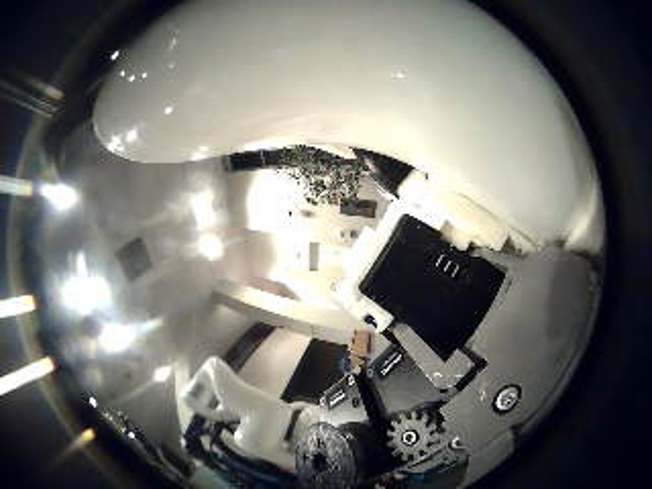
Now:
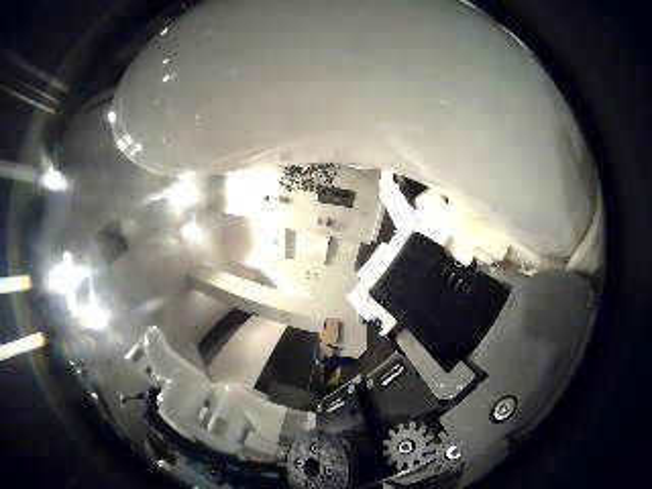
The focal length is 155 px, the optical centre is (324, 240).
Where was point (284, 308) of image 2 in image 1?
[308, 320]
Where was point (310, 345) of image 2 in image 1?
[339, 357]
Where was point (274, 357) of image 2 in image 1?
[299, 370]
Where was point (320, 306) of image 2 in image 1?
[346, 317]
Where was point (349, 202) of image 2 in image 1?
[371, 212]
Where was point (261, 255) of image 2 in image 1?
[285, 269]
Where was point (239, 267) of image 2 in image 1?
[263, 282]
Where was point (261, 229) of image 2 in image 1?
[285, 243]
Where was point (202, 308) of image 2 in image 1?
[227, 322]
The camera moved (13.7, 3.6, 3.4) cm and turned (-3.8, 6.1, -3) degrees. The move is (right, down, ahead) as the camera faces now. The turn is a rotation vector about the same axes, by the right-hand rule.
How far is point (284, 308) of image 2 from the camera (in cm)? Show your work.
In image 1: (308, 320)
Lens distortion: small
Corrected for the turn = (308, 320) rotated by (3.8, -6.1, 3) degrees = (288, 307)
Disparity in x = 288 − 284 = 4 px, too small to triangulate
Estimated depth ≈ 243.7 cm
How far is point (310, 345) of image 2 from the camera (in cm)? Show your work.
In image 1: (339, 357)
Lens distortion: too large to triangulate
Estimated depth ≈ 316.2 cm
